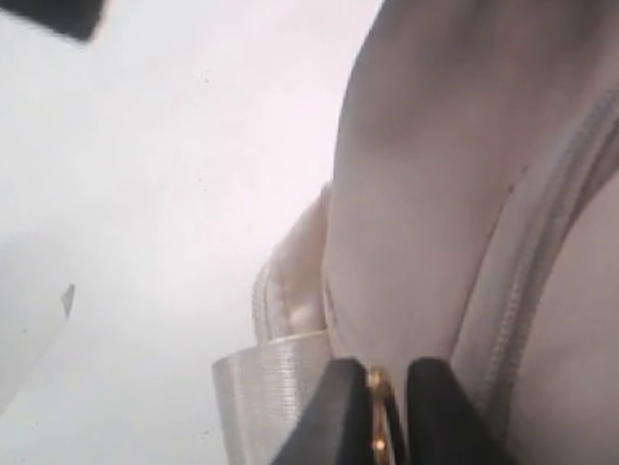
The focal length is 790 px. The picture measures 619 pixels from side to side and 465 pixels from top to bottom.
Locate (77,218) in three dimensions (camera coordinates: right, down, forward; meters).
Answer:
(-0.104, -0.006, 0.369)

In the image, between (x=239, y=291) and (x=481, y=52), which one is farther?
(x=239, y=291)

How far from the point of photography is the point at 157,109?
1.204 feet

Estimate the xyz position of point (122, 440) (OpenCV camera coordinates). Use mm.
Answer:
(-77, 86, 334)

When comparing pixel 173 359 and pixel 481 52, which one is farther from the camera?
pixel 173 359

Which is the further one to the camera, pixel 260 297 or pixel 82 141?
pixel 82 141

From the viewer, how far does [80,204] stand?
37.1 cm

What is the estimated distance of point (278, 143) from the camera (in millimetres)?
337

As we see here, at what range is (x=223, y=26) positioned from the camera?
365 mm

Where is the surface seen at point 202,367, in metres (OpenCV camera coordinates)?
(-0.043, 0.056, 0.328)

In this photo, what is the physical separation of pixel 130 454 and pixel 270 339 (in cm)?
19.0

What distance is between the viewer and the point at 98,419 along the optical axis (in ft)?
1.11

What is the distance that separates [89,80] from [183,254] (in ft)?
0.35

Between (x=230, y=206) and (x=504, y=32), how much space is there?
210 mm

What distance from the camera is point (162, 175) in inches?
14.05

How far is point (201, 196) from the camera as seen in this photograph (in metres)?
0.35

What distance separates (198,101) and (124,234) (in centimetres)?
6.7

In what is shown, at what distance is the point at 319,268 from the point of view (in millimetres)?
164

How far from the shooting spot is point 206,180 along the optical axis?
34.8cm

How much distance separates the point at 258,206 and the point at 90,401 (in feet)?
0.36

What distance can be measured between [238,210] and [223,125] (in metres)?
0.04
